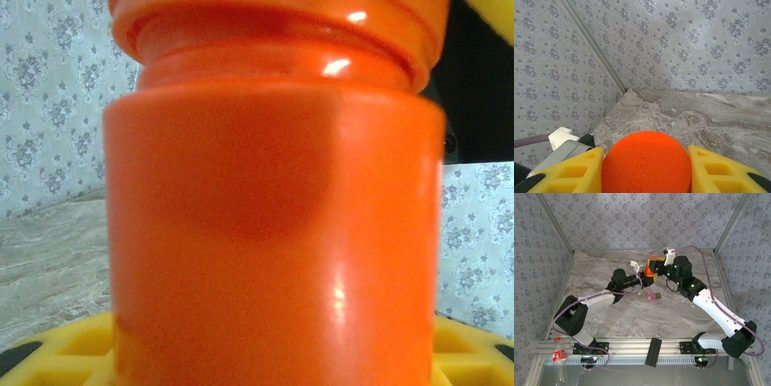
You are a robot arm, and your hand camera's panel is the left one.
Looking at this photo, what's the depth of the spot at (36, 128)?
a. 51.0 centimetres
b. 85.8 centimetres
a
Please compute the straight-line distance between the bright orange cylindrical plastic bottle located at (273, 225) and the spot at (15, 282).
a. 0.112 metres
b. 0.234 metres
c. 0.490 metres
c
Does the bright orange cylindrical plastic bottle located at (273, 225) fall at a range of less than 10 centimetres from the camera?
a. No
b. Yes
b
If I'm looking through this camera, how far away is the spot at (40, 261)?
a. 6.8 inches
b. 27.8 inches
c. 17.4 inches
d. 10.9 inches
c
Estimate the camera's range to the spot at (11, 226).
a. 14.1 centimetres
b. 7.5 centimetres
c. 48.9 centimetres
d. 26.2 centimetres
c
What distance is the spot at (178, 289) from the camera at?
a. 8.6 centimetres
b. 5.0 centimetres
b
